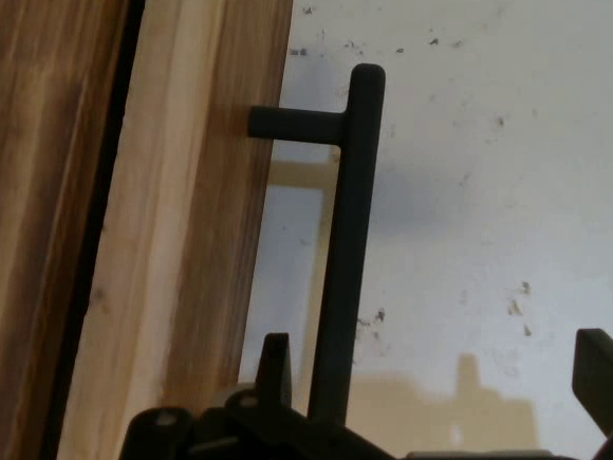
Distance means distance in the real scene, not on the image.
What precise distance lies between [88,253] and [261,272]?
0.404 ft

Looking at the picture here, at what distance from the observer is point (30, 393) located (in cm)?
19.5

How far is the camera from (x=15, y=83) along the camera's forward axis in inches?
8.22

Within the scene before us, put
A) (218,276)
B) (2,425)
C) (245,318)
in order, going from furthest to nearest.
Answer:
(245,318), (218,276), (2,425)

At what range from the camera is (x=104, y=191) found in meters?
0.222

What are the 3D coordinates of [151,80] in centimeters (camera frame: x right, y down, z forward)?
(-5.3, -5.1, 22.0)

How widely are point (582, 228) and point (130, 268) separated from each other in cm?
21.6

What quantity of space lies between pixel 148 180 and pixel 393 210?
5.79 inches

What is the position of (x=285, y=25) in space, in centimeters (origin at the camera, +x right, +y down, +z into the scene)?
(-1.1, -10.7, 33.8)

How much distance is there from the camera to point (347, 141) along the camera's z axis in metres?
0.262

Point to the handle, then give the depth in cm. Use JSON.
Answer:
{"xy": [344, 260], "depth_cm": 25.0}

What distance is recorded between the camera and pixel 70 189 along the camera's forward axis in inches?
8.03

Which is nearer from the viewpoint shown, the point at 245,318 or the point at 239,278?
the point at 239,278

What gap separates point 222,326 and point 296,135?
0.086 m

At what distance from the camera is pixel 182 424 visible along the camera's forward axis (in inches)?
4.62

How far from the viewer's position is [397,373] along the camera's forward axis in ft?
1.011

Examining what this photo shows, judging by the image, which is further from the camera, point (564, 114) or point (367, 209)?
point (564, 114)

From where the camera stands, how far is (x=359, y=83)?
0.874 ft
